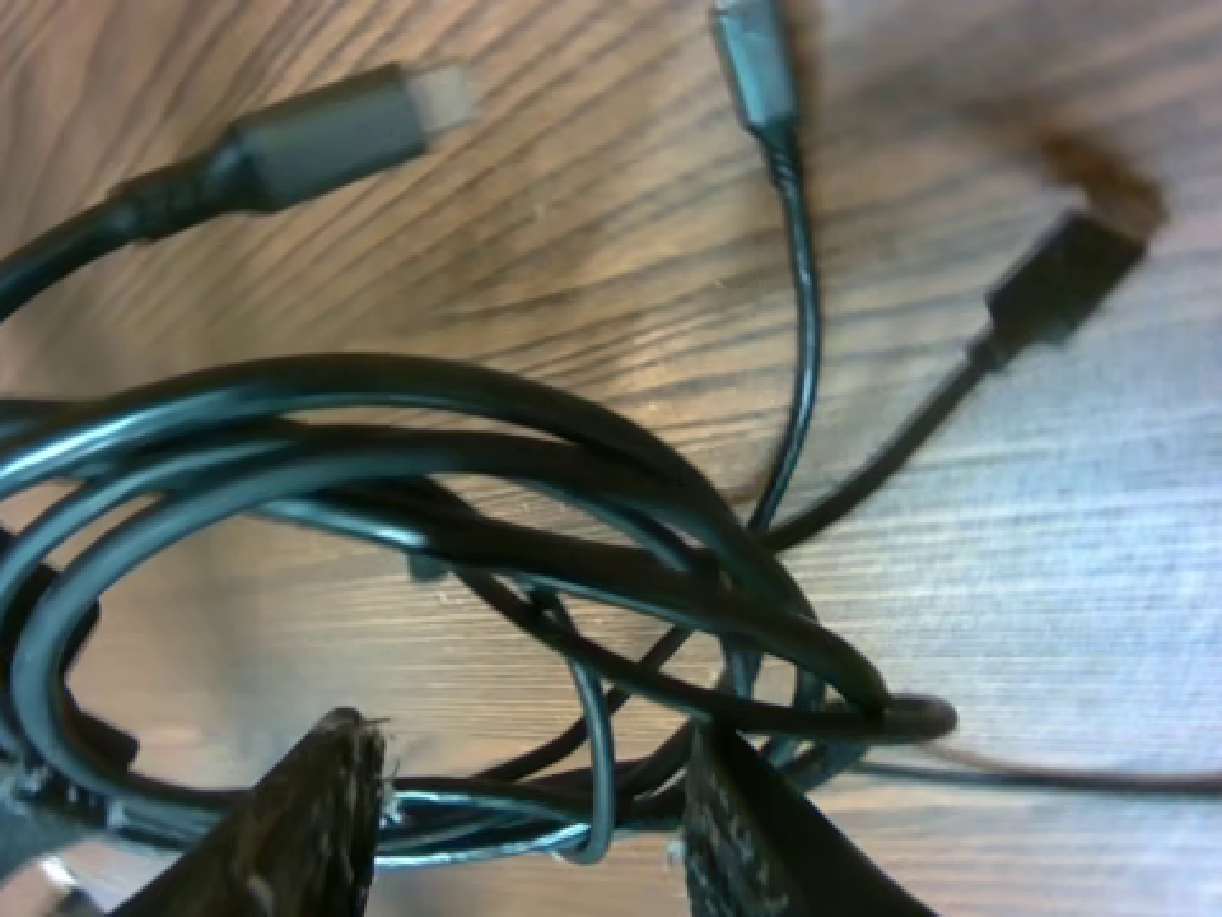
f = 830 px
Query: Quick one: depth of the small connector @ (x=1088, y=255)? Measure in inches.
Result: 6.0 inches
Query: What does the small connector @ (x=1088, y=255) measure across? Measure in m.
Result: 0.016 metres
